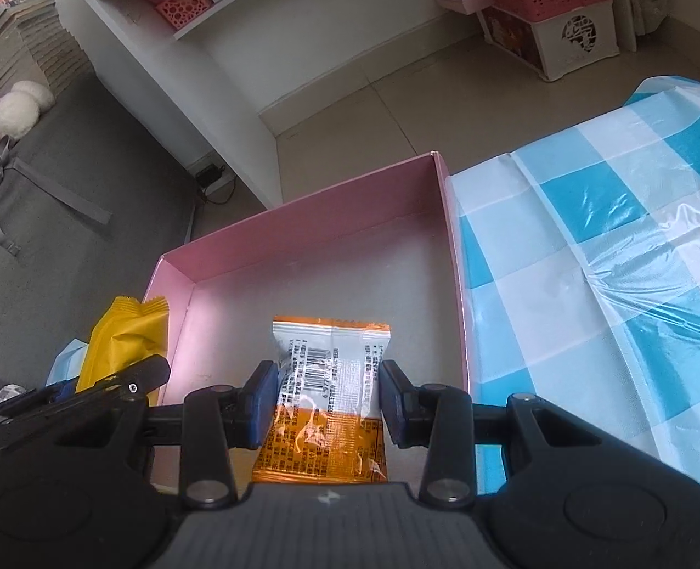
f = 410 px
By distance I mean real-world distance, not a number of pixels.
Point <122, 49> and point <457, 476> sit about 115.3 centimeters from each other.
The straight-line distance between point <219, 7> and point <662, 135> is 86.2 centimeters.
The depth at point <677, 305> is 16.1 centimeters.
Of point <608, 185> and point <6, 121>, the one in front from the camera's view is point <608, 185>.
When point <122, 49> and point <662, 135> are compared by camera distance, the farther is point <122, 49>.
